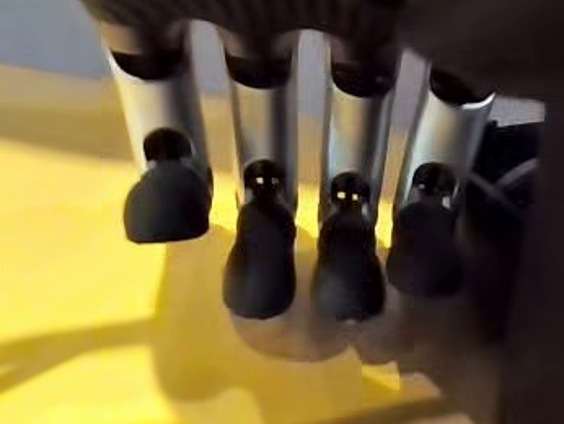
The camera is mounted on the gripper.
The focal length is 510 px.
distance from camera to pixel (x=519, y=416) (centimeters)?
Answer: Roughly 9.4 cm.
I need to know which of pixel (x=527, y=77) and pixel (x=480, y=385) is farther from the camera.
Answer: Pixel (x=480, y=385).
Give me the depth of pixel (x=537, y=222). Give it in centimeters.
Answer: Roughly 8.8 cm.
I need the actual distance from pixel (x=467, y=307) to pixel (x=519, y=416), not the on-screen one. Give it in centimeters.
Answer: Roughly 2.7 cm.
How much distance separates the camera from pixel (x=277, y=297) (centimeters)?
Answer: Roughly 10.6 cm.
Is pixel (x=467, y=307) in excess of 20 cm from the lens?
Answer: No.
From where this photo was taken, how far away is pixel (x=183, y=178) (centimeters)?
Answer: Roughly 11.5 cm.
